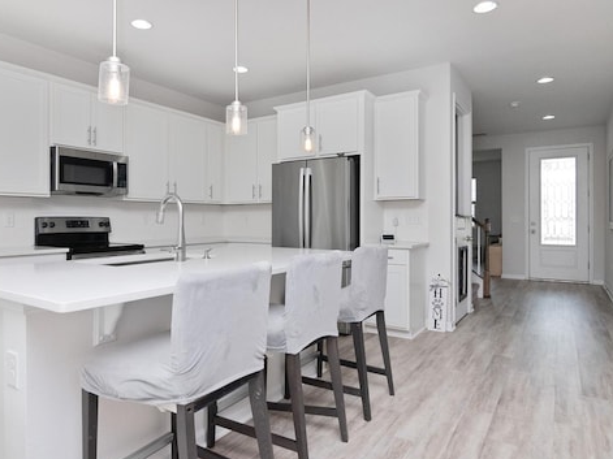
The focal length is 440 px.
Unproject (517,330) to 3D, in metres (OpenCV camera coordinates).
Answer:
(2.02, 0.98, 4.48)

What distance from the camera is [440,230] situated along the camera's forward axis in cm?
454

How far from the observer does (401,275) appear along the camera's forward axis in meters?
4.16

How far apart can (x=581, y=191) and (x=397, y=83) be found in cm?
471

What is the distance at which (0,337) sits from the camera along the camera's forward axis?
1.49 meters

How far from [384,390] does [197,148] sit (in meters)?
3.43

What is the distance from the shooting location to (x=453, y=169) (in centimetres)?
458

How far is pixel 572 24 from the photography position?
3.58m

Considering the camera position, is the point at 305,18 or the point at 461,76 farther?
the point at 461,76

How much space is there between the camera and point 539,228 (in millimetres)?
7945

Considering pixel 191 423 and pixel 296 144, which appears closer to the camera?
pixel 191 423

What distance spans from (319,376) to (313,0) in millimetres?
2599

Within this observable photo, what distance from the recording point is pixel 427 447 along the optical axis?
2201 mm

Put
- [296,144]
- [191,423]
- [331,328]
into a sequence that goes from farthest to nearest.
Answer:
[296,144], [331,328], [191,423]

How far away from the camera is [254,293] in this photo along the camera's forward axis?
5.08 feet

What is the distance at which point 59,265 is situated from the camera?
202 centimetres

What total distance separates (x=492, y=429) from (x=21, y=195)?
143 inches

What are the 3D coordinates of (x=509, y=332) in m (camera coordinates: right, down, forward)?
(1.92, 0.98, 4.42)

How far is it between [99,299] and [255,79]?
13.2 feet

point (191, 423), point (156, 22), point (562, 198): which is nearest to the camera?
point (191, 423)

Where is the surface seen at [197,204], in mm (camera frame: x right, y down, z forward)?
(-1390, -315, 5479)

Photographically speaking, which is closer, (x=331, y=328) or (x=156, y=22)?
(x=331, y=328)

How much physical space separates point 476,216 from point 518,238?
2859 millimetres
